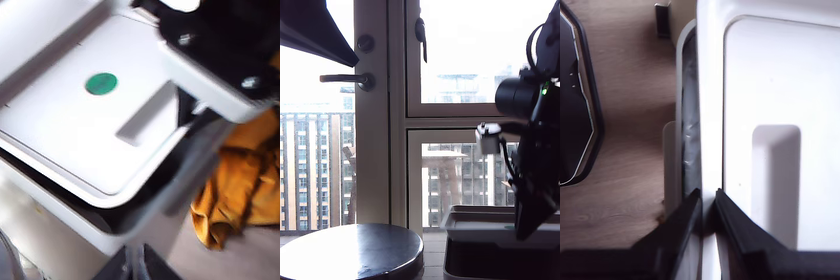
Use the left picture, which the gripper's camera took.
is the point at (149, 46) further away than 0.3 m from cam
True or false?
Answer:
true
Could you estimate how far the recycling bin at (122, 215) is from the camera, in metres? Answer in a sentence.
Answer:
Seen from the camera, the recycling bin at (122, 215) lies at a depth of 0.464 m.
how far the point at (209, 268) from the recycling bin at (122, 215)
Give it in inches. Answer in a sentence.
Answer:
The straight-line distance between the point at (209, 268) and the recycling bin at (122, 215) is 29.1 in.
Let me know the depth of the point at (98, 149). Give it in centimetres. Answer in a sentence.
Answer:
The camera is separated from the point at (98, 149) by 50.4 cm.
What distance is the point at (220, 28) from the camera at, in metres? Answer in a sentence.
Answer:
Looking through the camera, the point at (220, 28) is about 0.325 m away.
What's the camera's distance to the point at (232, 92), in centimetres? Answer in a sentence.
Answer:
The point at (232, 92) lies at roughly 28.3 cm from the camera.
